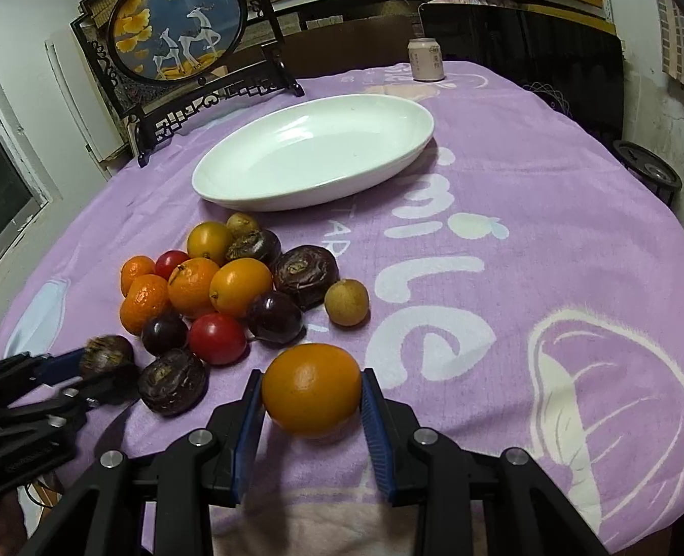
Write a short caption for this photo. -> A robot gripper holds an orange fruit beside a pile of mixed fruit on a purple tablecloth.
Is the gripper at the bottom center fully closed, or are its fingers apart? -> Open, around a fruit
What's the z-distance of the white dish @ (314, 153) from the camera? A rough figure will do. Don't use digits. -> thirty-two centimetres
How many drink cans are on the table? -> One
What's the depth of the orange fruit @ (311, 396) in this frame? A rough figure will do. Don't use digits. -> ten centimetres
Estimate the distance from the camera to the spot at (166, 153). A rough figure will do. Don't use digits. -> fifty-four centimetres
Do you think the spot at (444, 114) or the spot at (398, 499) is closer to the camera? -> the spot at (398, 499)
